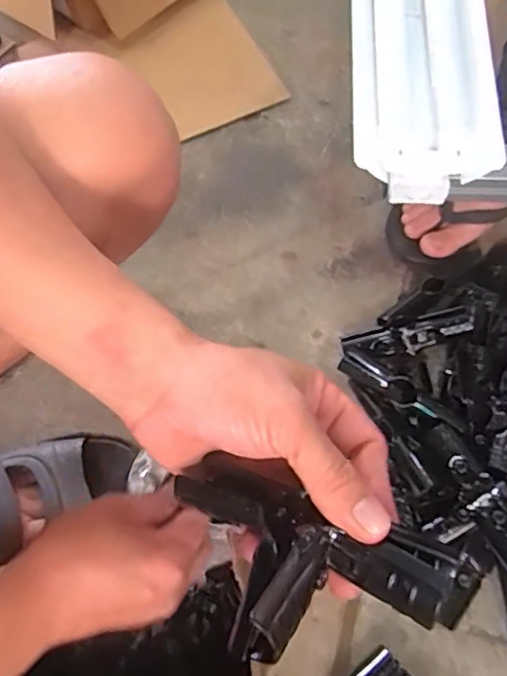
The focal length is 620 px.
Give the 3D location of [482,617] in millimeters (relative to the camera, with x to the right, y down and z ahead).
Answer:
(208, 253, 589)

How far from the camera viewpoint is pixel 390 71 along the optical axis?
606 millimetres

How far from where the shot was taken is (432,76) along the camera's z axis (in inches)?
22.65

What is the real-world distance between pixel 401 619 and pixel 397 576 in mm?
341

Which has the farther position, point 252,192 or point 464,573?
point 252,192

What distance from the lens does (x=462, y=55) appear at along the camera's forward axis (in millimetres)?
564

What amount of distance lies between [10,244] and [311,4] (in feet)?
2.477

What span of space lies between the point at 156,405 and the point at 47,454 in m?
0.338

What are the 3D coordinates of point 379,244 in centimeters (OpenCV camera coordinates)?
(14.8, -11.0, 72.1)

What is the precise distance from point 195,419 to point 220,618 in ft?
1.156

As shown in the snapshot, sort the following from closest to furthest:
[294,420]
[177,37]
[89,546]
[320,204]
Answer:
[294,420]
[89,546]
[320,204]
[177,37]

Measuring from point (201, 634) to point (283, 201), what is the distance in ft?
1.549

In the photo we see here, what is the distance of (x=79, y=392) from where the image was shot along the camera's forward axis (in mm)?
683

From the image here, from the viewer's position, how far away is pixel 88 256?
1.040ft

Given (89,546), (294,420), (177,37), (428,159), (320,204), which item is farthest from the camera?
(177,37)

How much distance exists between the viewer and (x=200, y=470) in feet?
1.065

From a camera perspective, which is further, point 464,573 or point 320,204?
point 320,204

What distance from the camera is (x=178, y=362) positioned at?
0.991 feet

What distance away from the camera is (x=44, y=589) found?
357mm

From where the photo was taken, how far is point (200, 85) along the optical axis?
0.819 metres

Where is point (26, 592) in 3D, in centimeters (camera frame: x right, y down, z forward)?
(-12.5, 14.0, 35.3)

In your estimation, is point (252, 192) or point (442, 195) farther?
point (252, 192)

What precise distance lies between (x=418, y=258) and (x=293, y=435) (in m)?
0.469
